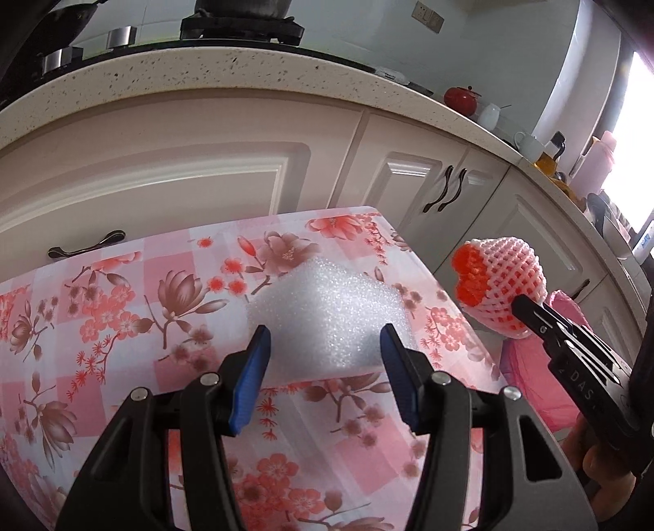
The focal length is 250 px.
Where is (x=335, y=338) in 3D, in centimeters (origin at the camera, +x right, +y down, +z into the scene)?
(0.5, 3.2, 11.3)

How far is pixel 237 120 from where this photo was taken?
0.702ft

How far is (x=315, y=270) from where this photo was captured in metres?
0.121

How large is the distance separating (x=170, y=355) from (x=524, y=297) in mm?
284

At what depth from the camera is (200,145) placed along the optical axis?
8.50 inches

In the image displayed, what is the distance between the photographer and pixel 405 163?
386 millimetres

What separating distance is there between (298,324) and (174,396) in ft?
0.210

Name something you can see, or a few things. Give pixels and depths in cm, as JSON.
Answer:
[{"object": "white foam block", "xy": [323, 323], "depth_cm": 11.3}, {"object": "tabletop", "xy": [123, 311], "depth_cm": 17.5}]

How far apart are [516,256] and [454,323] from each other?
0.137 m

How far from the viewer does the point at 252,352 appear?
0.094 meters

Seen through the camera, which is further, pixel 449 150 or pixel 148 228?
pixel 449 150

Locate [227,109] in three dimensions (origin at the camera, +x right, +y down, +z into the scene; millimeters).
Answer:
(-96, -157, 199)

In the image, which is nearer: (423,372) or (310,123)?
(423,372)

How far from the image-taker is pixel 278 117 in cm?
23.3

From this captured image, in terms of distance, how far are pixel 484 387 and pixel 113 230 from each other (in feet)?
1.569

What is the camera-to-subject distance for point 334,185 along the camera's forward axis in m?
0.357

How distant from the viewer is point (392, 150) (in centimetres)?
34.8

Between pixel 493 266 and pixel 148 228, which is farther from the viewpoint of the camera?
pixel 148 228
